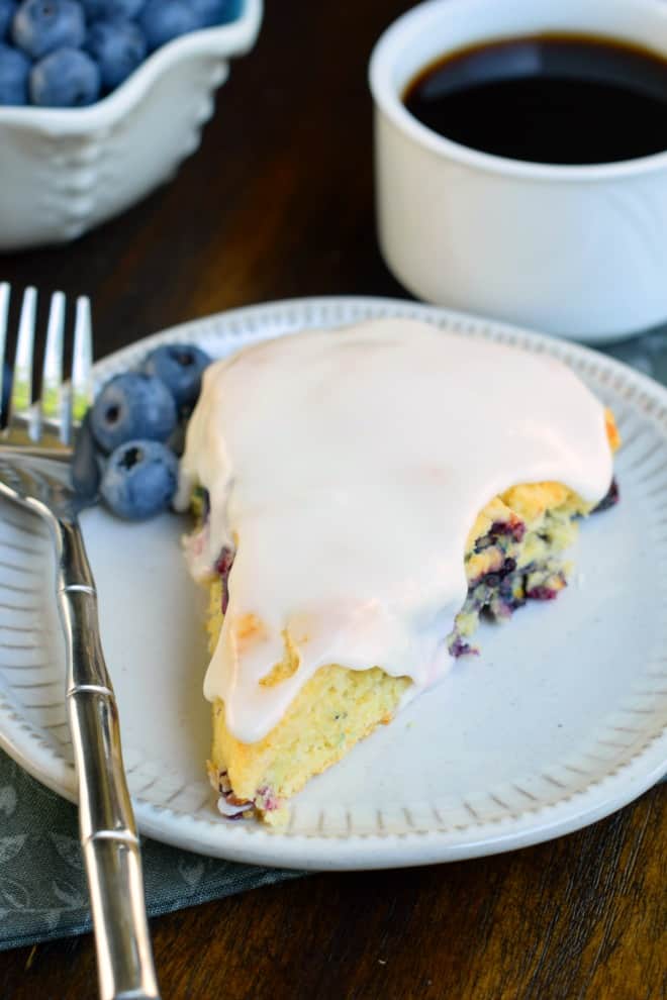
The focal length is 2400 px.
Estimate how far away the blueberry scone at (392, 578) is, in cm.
49.2
